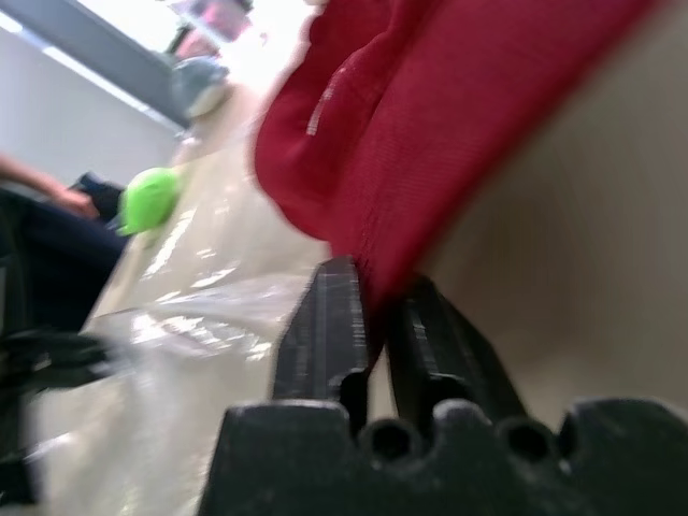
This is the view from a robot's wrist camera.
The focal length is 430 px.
Point (388, 53) is farther from the camera than point (370, 219) by 5 centimeters.
In camera coordinates, point (41, 358) has a depth of 26 centimeters.
The distance from the camera to point (469, 40) is 11 centimeters.
Of point (284, 409) and point (355, 133), the one with the larger depth is point (355, 133).
Point (338, 261) and point (355, 133) are 8 centimeters apart.
Point (338, 261) has a depth from the camera of 9 centimeters.
